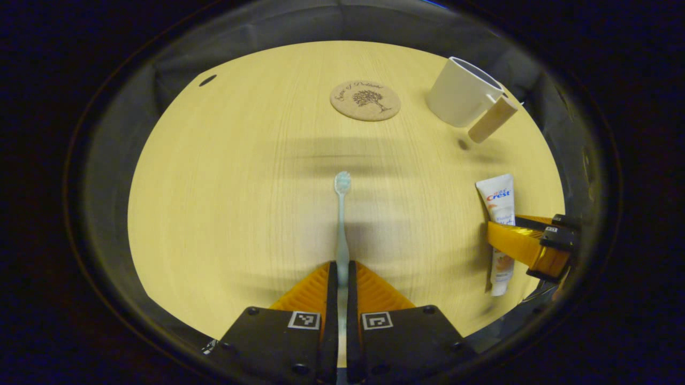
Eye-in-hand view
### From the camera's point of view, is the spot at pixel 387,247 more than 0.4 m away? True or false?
False.

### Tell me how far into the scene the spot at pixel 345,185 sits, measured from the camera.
Approx. 0.186 m.

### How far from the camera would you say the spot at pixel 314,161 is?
Approx. 0.197 m.

